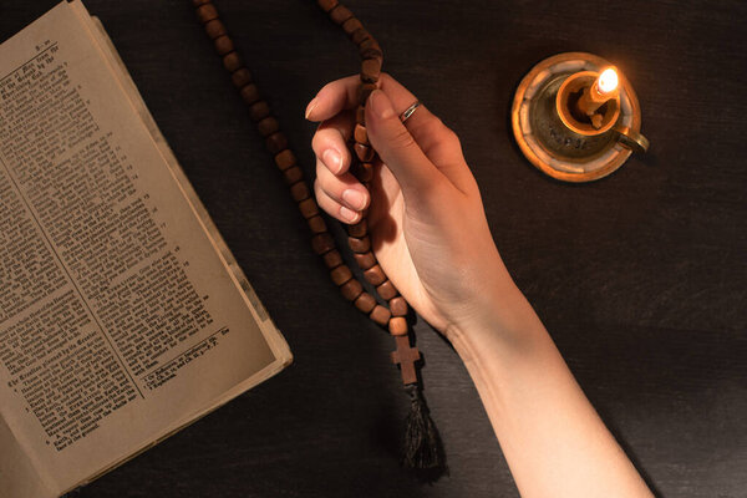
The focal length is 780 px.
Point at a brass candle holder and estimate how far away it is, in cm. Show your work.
Location: (577, 117)
Endpoints: (523, 79), (629, 155)
Apparent span = √((629 - 523)² + (155 - 79)²) = 130 px
Real span ≈ 7.5 cm
Depth = focal length × real span / apparent span = 780 × 7.5 / 130 = 45.0 cm
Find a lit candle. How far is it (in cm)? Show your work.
Location: (599, 92)
Endpoints: (583, 112), (616, 71)
Apparent span = √((616 - 583)² + (112 - 71)²) = 53 px
Real span ≈ 2.9 cm
Depth = focal length × real span / apparent span = 780 × 2.9 / 53 = 42.7 cm
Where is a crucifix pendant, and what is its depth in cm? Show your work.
Location: (406, 359)
Endpoints: (401, 335), (410, 382)
Apparent span = √((410 - 401)² + (382 - 335)²) = 48 px
Real span ≈ 2.8 cm
Depth = focal length × real span / apparent span = 780 × 2.8 / 48 = 45.5 cm
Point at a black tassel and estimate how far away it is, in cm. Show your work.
Location: (422, 437)
Endpoints: (411, 384), (431, 478)
Apparent span = √((431 - 411)² + (478 - 384)²) = 96 px
Real span ≈ 5.5 cm
Depth = focal length × real span / apparent span = 780 × 5.5 / 96 = 44.7 cm
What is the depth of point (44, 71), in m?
0.426
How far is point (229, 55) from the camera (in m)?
0.447
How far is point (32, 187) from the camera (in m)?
0.428
